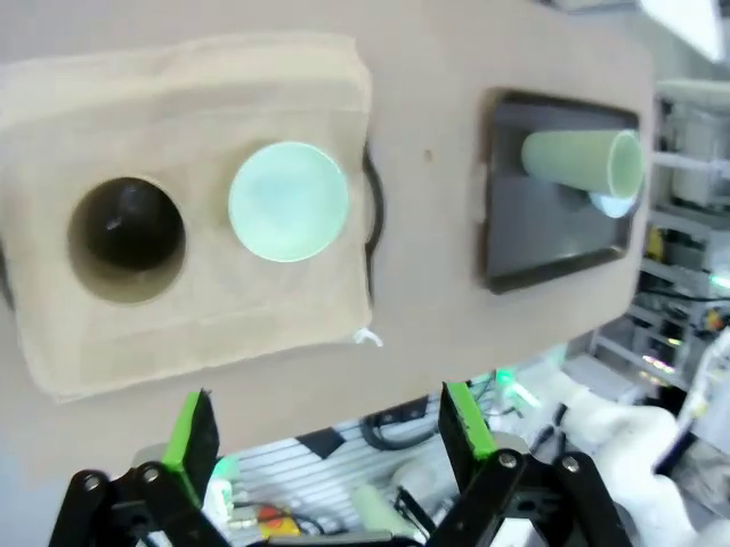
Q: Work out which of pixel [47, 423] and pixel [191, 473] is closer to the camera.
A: Pixel [191, 473]
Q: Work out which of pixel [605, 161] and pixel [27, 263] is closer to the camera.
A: Pixel [27, 263]
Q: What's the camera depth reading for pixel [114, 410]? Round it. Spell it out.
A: Forty-two centimetres
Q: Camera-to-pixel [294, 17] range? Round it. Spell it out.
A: Thirty-seven centimetres
